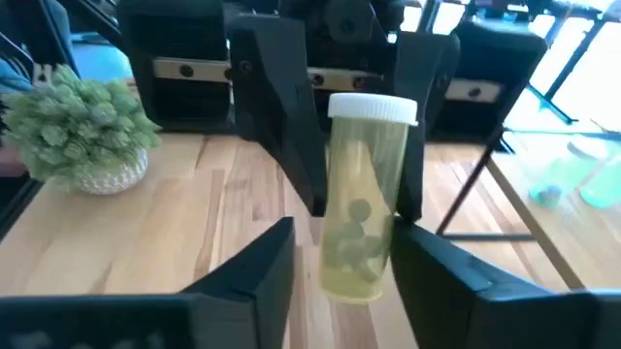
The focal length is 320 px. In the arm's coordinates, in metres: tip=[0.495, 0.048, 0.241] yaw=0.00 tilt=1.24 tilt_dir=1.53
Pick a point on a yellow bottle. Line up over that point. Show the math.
Yellow bottle: at (374, 117)
Where the gripper would land: (347, 228)
Error right in the picture: about 0.000 m
Error up in the picture: about 0.005 m
Picture right, in the arm's axes = (cos(yaw), sin(yaw)) = (cos(0.00), sin(0.00)) = (1.000, 0.000)
Picture up, in the arm's axes = (-sin(yaw), cos(yaw)) = (0.000, 1.000)
Move = error right * picture right + error up * picture up = 0.000 * (1.000, 0.000) + 0.005 * (0.000, 1.000) = (0.000, 0.005) m
New position = tip + move = (0.495, 0.048) + (0.000, 0.005) = (0.495, 0.053) m
Distance to move = sqrt(0.000^2 + 0.005^2) = 0.005 m
Lined up before the move (within 0.02 m)? 0.005 < 0.02, so yes
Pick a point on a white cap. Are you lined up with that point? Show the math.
White cap: at (356, 106)
Where the gripper would land: (347, 228)
Error right in the picture: about -0.005 m (as if seen from straight overhead; perspective puts the point's pixel right of the landing spot)
Error up in the picture: about 0.008 m
Picture right, in the arm's axes = (cos(yaw), sin(yaw)) = (cos(0.00), sin(0.00)) = (1.000, 0.000)
Picture up, in the arm's axes = (-sin(yaw), cos(yaw)) = (0.000, 1.000)
Move = error right * picture right + error up * picture up = -0.005 * (1.000, 0.000) + 0.008 * (0.000, 1.000) = (-0.005, 0.008) m
New position = tip + move = (0.495, 0.048) + (-0.005, 0.008) = (0.490, 0.056) m
Distance to move = sqrt((-0.005)^2 + 0.008^2) = 0.009 m
Lined up (within 0.02 m)? 0.009 < 0.02, so yes
